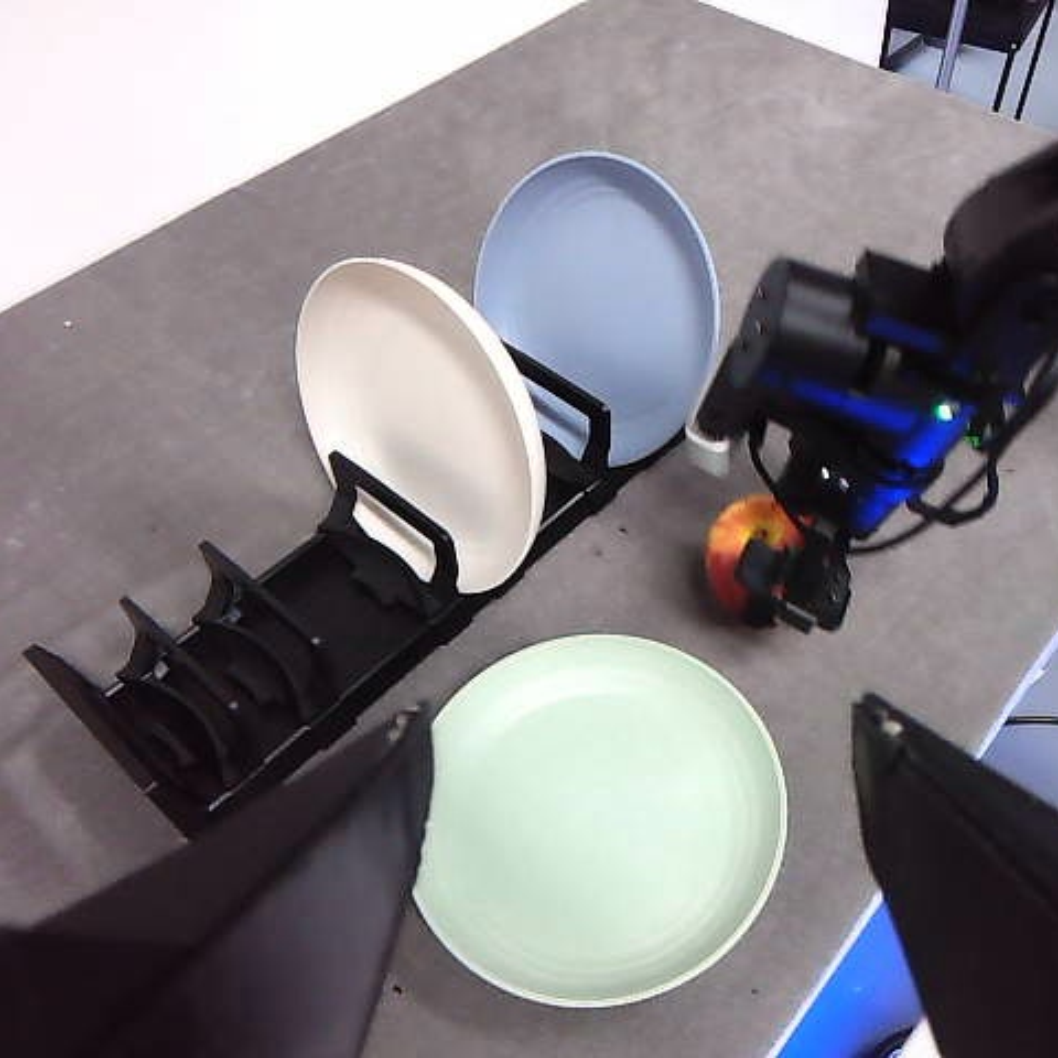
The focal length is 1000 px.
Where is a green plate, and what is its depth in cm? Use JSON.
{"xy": [607, 843], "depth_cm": 53.1}
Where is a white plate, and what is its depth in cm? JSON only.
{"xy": [415, 391], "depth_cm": 58.9}
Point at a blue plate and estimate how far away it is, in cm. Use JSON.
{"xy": [596, 276], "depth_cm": 66.3}
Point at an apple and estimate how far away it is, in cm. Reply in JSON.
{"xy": [752, 519], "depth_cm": 58.0}
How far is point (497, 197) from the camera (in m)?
0.890
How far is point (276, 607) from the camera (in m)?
0.538
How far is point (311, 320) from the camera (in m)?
0.590
